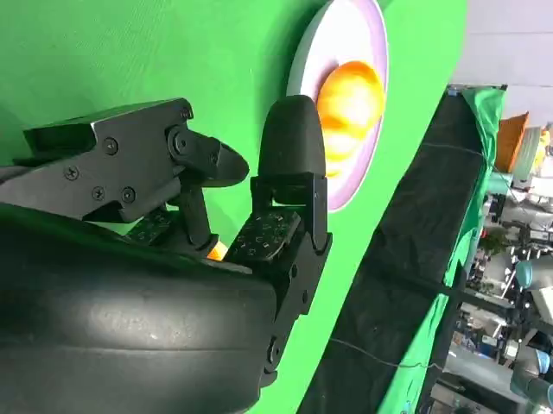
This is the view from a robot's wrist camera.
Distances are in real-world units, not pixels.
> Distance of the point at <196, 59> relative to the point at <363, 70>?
0.152 m
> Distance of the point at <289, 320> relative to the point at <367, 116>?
0.241 m
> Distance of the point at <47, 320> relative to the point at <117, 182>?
0.045 m
